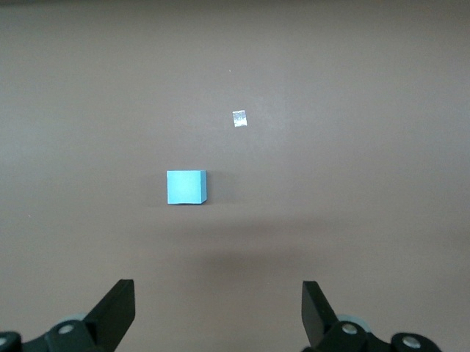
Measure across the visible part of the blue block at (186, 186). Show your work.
Actual size ~ 5.8 cm
Endpoints: (186, 170), (187, 203)
Size in pixels = sqrt((187 - 186)**2 + (203 - 170)**2) = 33 px
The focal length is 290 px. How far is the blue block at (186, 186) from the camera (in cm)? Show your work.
Distance from the camera = focal length * actual size / size in pixels = 290 * 5.8 / 33 = 51.0 cm
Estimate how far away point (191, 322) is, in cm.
57.4
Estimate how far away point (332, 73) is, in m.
0.526
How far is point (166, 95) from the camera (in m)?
0.545
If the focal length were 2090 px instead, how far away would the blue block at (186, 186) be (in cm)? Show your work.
Distance from the camera = focal length * actual size / size in pixels = 2090 * 5.8 / 33 = 367.3 cm
